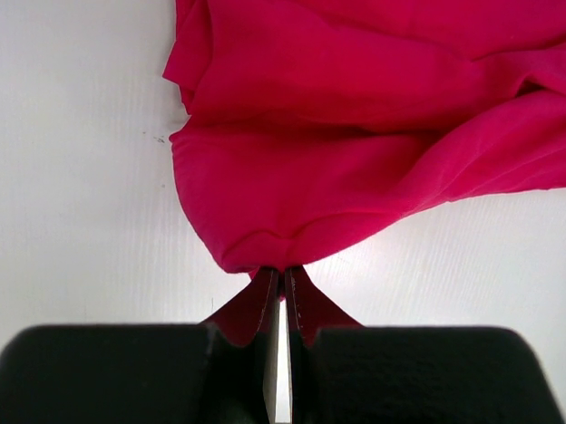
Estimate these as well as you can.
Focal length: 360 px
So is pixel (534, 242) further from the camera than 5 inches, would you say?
Yes.
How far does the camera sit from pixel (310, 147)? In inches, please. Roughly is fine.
9 inches.
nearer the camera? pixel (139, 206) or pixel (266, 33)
Pixel (266, 33).
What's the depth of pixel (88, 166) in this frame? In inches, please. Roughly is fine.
10 inches.
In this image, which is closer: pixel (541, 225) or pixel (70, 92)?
Pixel (70, 92).
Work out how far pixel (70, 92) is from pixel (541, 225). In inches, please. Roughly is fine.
15 inches.
